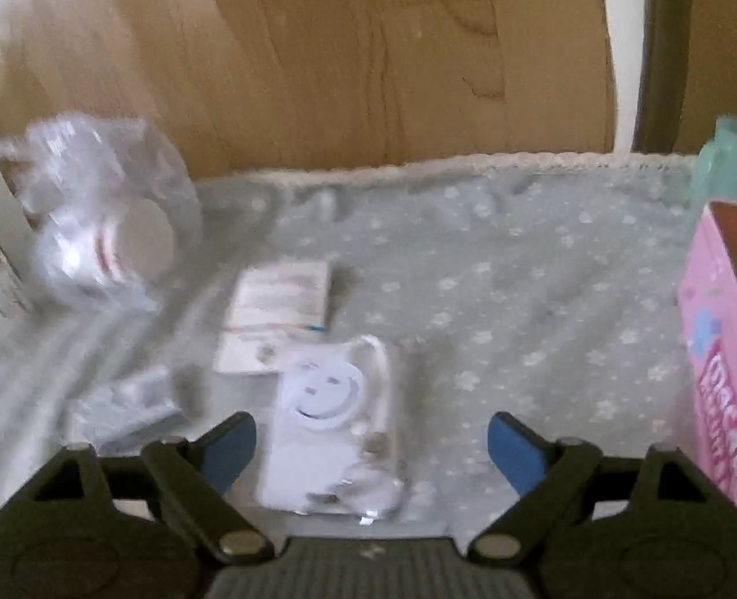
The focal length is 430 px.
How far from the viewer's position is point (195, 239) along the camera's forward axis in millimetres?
365

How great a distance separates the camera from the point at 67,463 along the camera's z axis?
0.07 metres

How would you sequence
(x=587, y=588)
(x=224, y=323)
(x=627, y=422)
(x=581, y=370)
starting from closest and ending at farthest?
(x=587, y=588), (x=627, y=422), (x=581, y=370), (x=224, y=323)

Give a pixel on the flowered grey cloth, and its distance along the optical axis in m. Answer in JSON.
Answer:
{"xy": [524, 293], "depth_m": 0.270}

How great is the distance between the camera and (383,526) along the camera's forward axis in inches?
6.78

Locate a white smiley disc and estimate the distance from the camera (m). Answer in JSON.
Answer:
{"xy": [328, 403], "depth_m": 0.226}

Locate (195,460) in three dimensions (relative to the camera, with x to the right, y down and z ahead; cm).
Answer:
(-4.0, 3.7, 8.8)

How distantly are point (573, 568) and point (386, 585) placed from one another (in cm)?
2.7

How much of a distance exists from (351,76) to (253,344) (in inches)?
8.55

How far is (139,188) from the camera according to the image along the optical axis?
0.35m

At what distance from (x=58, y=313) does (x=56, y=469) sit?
1.301 feet

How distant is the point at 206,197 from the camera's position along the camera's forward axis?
0.39 m

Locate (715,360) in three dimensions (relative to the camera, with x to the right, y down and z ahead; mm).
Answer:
(180, 29, 168)

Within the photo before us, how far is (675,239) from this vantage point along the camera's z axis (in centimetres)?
27.7

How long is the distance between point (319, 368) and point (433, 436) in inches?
3.07

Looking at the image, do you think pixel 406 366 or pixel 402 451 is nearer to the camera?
pixel 402 451

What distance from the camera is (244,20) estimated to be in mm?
280

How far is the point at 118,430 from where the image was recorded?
0.22 m

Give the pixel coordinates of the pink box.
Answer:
(727, 362)

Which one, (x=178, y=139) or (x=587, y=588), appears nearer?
(x=587, y=588)
